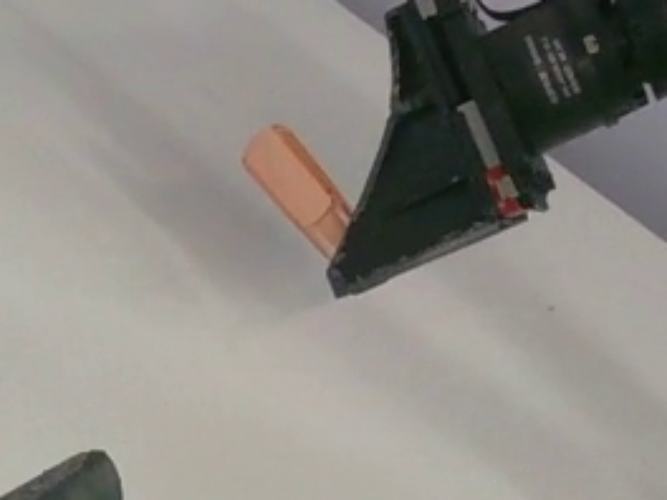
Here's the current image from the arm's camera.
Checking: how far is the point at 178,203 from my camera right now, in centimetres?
Approximately 58.7 cm.
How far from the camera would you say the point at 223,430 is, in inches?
That's 18.2 in.
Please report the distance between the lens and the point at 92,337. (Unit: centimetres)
Estimated at 48.3 cm.
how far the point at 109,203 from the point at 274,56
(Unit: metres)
Looks like 0.242 m.
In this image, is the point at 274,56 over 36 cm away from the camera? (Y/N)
Y
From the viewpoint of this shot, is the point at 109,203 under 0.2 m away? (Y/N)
N
